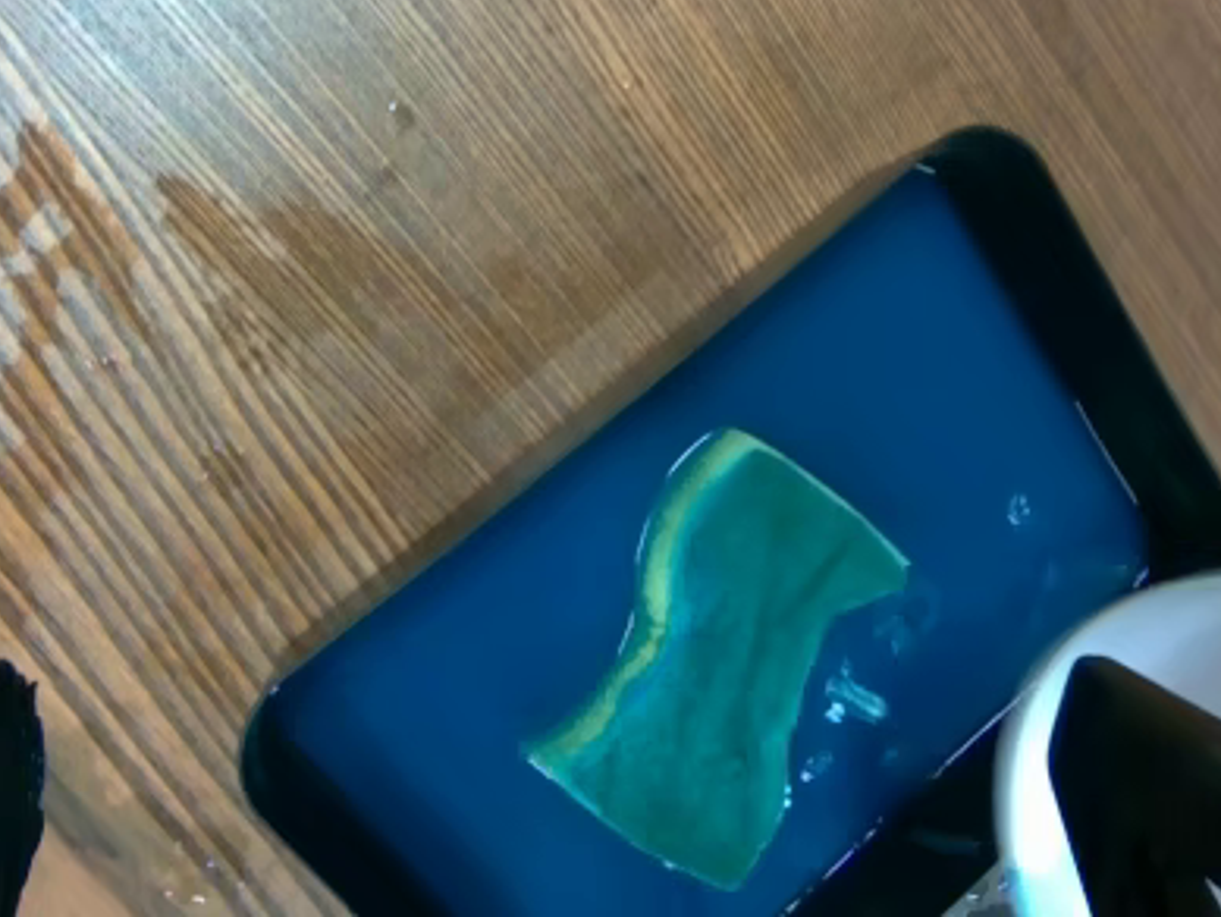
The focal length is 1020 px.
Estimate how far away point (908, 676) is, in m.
0.327
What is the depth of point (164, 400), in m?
0.269
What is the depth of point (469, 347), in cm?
28.8
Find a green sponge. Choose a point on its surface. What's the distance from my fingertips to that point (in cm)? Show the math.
Where the fingertips would meet: at (536, 715), depth ≈ 9.5 cm
Green sponge: at (767, 560), depth ≈ 28.2 cm
Ahead = object depth - fingertip depth = 28.2 - 9.5 = 18.7 cm
Right of the fingertips ≈ 6.2 cm
Down from the fingertips ≈ 2.3 cm
Straight-line distance = sqrt(ahead^2 + right^2 + down^2) = sqrt(18.7^2 + 6.2^2 + 2.3^2) = 19.8 cm
